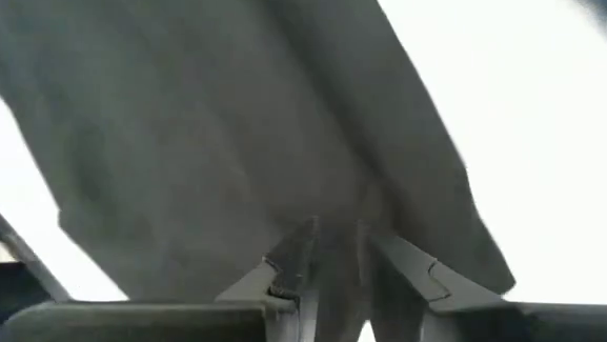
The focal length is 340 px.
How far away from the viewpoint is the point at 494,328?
1.56 inches

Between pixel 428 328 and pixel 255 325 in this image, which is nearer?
pixel 255 325

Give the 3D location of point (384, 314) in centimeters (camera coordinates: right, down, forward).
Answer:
(1.9, 3.3, 7.8)

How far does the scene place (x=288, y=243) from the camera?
8.3 cm

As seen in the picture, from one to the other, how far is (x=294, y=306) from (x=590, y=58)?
119 mm

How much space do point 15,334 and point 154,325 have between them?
0.01m

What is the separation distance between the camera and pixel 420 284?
0.06 m

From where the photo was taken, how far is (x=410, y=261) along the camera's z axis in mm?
73

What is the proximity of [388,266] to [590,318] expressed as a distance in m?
0.04

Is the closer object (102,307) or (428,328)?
(102,307)

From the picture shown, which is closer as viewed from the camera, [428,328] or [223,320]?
[223,320]

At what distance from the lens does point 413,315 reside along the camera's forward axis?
62mm

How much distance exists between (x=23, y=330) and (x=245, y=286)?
3.4 cm

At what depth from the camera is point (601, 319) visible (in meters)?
0.03

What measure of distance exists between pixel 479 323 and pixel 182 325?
0.04 meters

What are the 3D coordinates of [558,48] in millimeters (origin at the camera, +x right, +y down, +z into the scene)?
(81, -39, 108)

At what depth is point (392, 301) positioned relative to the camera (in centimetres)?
7.2

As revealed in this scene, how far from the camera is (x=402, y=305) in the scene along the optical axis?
0.07m

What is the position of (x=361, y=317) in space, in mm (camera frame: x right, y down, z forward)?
(22, 55, 128)

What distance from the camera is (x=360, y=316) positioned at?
0.419 feet
